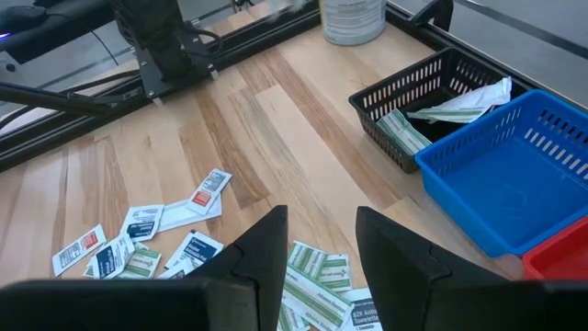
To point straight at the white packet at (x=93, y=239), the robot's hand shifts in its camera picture down.
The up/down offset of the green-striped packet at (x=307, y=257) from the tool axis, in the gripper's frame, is 14 cm down.
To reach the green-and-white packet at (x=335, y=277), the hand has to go right.
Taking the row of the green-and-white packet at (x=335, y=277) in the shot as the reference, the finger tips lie above it.
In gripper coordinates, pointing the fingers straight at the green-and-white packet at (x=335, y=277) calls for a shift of 3 cm right and 14 cm down.
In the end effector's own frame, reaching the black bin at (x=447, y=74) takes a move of 19 cm right, 3 cm up and 30 cm forward.
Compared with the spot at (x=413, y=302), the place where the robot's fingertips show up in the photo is higher.
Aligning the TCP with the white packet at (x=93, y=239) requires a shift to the left.
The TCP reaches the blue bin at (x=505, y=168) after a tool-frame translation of 21 cm right, 6 cm down and 19 cm forward.
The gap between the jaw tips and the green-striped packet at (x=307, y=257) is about 20 cm.
